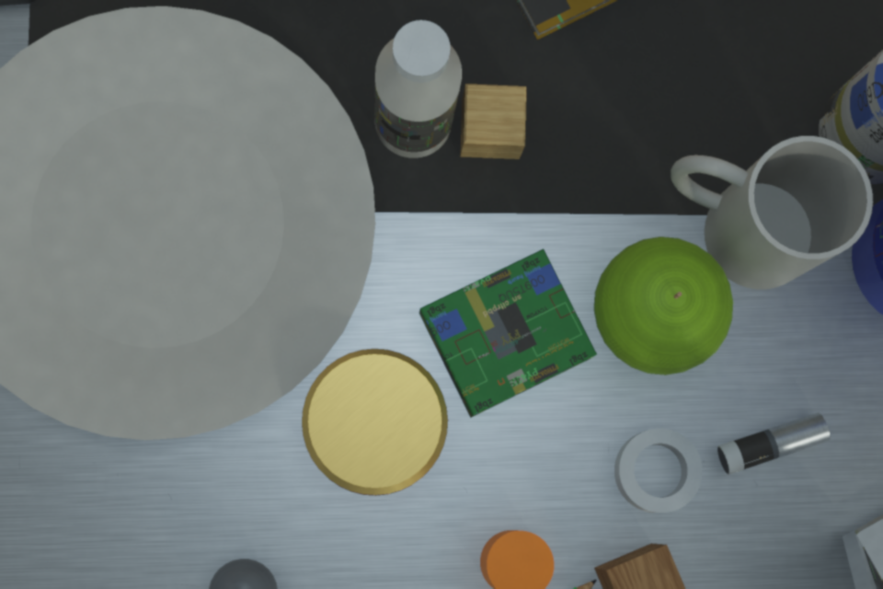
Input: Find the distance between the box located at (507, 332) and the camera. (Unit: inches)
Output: about 35.5 inches
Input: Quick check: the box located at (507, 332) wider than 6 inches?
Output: no
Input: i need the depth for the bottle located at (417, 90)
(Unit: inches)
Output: about 32.3 inches
